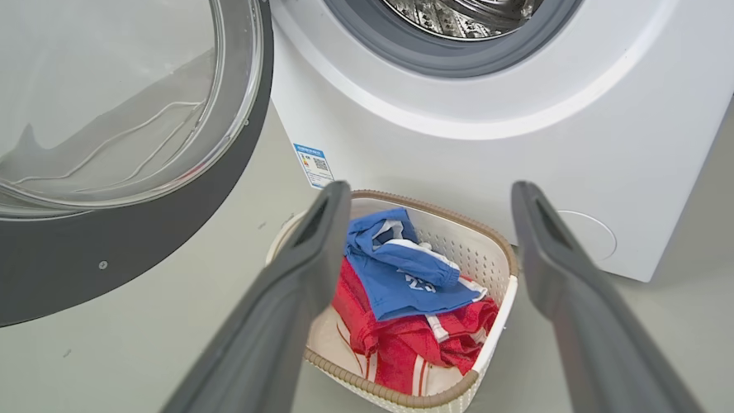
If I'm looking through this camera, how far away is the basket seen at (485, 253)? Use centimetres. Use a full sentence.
The estimated depth of the basket seen at (485, 253) from the camera is 54.1 centimetres.
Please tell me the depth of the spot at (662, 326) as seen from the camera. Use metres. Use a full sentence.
From where the picture was taken, the spot at (662, 326) is about 0.527 metres away.
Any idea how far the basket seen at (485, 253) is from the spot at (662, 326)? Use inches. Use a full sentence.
The distance separating the basket seen at (485, 253) and the spot at (662, 326) is roughly 10.7 inches.
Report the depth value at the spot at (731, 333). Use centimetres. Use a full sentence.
The spot at (731, 333) lies at roughly 49.7 centimetres from the camera.
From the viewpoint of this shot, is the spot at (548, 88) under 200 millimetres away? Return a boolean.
false
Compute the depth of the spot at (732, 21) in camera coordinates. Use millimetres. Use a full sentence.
The spot at (732, 21) appears at a camera distance of 275 millimetres.
